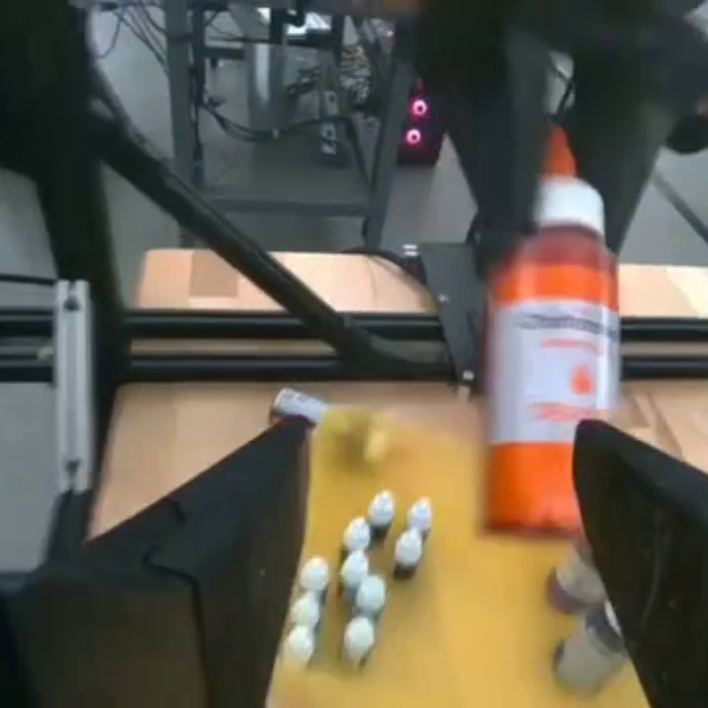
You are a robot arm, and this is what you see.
nearest to the jaws — the orange bottle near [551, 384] or the yellow tray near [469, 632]?
the orange bottle
